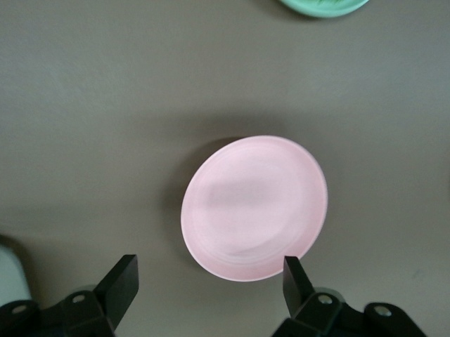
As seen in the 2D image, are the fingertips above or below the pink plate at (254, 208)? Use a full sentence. In the 2D image, the fingertips are below the pink plate at (254, 208).
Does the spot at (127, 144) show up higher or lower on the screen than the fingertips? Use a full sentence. In the camera image, the spot at (127, 144) appears higher than the fingertips.
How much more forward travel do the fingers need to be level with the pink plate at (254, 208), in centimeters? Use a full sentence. The forward distance from the fingertips along the gripper's axis to the pink plate at (254, 208) is 20.8cm.
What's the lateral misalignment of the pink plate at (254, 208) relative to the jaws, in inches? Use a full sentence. The side offset from the fingertips to the pink plate at (254, 208) works out to 1.8in to the right.
